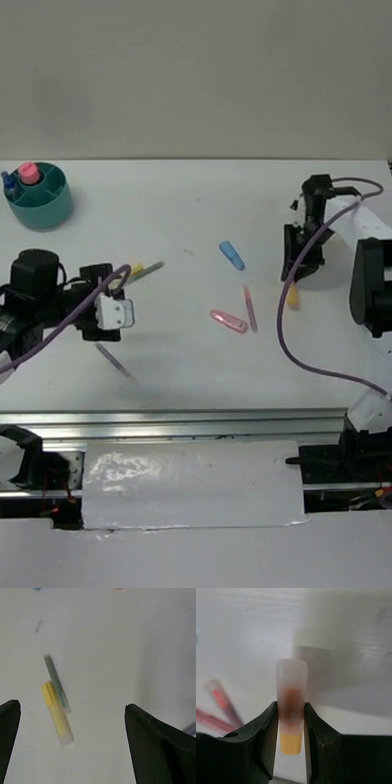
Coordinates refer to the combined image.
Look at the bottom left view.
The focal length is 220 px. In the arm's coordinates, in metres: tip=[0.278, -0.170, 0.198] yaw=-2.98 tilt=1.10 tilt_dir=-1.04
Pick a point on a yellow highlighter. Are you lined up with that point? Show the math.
Yellow highlighter: at (57, 720)
Where the gripper would land if lowered straight down: (154, 707)
Offset right in the picture ~ -0.163 m
Offset up in the picture ~ -0.024 m
Picture right, in the arm's axes = (cos(yaw), sin(yaw)) = (cos(-2.98), sin(-2.98)) = (-0.987, -0.161)
Picture up, in the arm's axes = (-sin(yaw), cos(yaw)) = (0.161, -0.987)
Move = offset right * picture right + offset up * picture up = -0.163 * (-0.987, -0.161) + (-0.024) * (0.161, -0.987) = (0.157, 0.050) m
Goal = tip + move = (0.278, -0.170) + (0.157, 0.050) = (0.435, -0.120) m
Distance to move = sqrt(0.157**2 + 0.050**2) = 0.165 m
Lined up (within 0.02 m)? 0.165 >= 0.02, so no
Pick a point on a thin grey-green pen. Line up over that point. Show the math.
Thin grey-green pen: at (56, 681)
Where the gripper would land if lowered straight down: (154, 707)
Offset right in the picture ~ -0.170 m
Offset up in the picture ~ 0.044 m
Picture right, in the arm's axes = (cos(yaw), sin(yaw)) = (cos(-2.98), sin(-2.98)) = (-0.987, -0.161)
Picture up, in the arm's axes = (-sin(yaw), cos(yaw)) = (0.161, -0.987)
Move = offset right * picture right + offset up * picture up = -0.170 * (-0.987, -0.161) + 0.044 * (0.161, -0.987) = (0.175, -0.016) m
Goal = tip + move = (0.278, -0.170) + (0.175, -0.016) = (0.453, -0.186) m
Distance to move = sqrt(0.175**2 + (-0.016)**2) = 0.176 m
Already lined up (within 0.02 m)? 0.176 >= 0.02, so no
